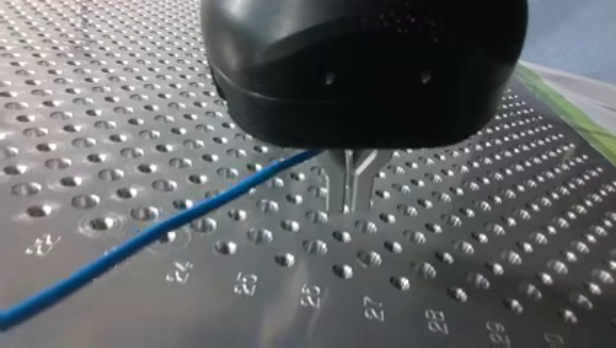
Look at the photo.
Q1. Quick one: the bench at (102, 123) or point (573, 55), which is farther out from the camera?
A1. I think point (573, 55).

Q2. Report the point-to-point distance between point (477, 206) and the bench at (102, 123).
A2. Somewhere around 0.181 meters.

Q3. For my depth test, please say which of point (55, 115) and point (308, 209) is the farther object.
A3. Point (55, 115) is more distant.

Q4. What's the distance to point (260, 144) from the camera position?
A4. Point (260, 144) sits about 0.219 meters away.

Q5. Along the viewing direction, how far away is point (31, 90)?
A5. Approximately 0.216 meters.

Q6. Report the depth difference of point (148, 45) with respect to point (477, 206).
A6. Close to 0.111 meters.

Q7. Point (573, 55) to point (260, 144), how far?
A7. They're about 0.895 meters apart.

